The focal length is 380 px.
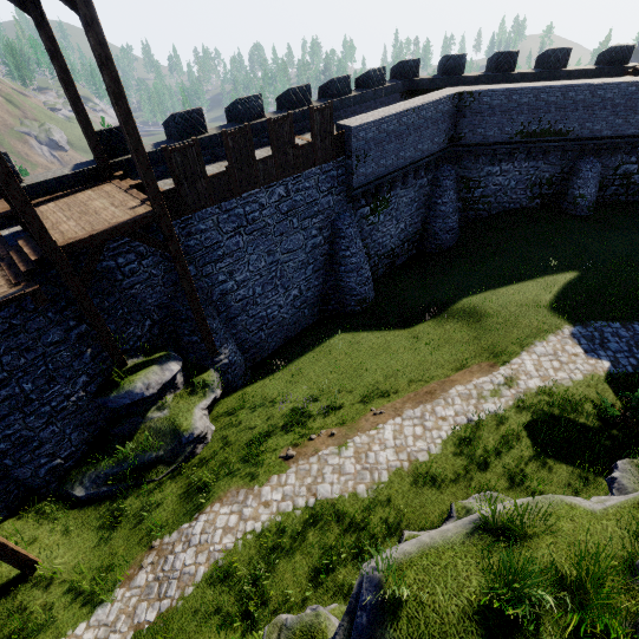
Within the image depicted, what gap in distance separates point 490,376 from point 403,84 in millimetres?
18496

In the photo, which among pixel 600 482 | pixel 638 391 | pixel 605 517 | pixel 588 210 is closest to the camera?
pixel 605 517

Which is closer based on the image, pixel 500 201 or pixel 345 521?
pixel 345 521

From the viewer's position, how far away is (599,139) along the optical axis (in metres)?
21.2

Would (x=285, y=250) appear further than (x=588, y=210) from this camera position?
No

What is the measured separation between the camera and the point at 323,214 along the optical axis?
17.7m

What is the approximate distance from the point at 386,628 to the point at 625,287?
18.7m

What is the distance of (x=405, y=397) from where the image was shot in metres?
14.1

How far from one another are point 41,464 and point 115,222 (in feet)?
24.6

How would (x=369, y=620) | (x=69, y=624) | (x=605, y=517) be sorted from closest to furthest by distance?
(x=369, y=620)
(x=605, y=517)
(x=69, y=624)

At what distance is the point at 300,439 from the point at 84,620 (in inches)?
279

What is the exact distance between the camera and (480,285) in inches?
770

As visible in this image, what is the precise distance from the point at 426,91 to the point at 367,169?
9.96m

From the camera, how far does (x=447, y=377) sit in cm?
1473

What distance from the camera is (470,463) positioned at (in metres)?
11.0

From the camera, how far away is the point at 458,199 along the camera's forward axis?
24.0m

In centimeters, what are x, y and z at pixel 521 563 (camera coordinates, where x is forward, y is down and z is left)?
(518, 351, -290)

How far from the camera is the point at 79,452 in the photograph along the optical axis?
12084mm

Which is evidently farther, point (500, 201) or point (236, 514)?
point (500, 201)

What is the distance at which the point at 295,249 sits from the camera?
17.5m

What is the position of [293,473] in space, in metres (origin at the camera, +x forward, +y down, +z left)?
(11.32, 4.68, 0.78)

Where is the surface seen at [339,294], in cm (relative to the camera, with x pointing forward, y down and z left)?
(2018, -128, -110)

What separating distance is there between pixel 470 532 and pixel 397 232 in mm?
18852
